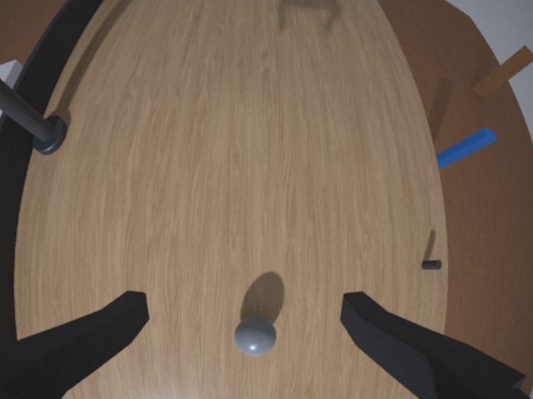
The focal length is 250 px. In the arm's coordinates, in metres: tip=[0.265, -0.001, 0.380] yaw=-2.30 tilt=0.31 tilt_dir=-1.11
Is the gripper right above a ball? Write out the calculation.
Ball: at (255, 336)
Going straight down, the gripper lands at: (227, 270)
Offset right in the image ≈ 0.039 m
Offset up in the image ≈ -0.096 m
Image right, in the arm's axes = (cos(yaw), sin(yaw)) = (cos(-2.30), sin(-2.30)) = (-0.666, -0.746)
Image up, in the arm's axes = (-sin(yaw), cos(yaw)) = (0.746, -0.666)
Move = offset right × image right + offset up × image up = 0.039 × (-0.666, -0.746) + (-0.096) × (0.746, -0.666) = (-0.098, 0.035) m
Goal = tip + move = (0.265, -0.001) + (-0.098, 0.035) = (0.167, 0.034) m
Distance to move = √((-0.098)² + 0.035²) = 0.104 m
Lined up (within 0.02 m)? 0.104 ≥ 0.02, so no
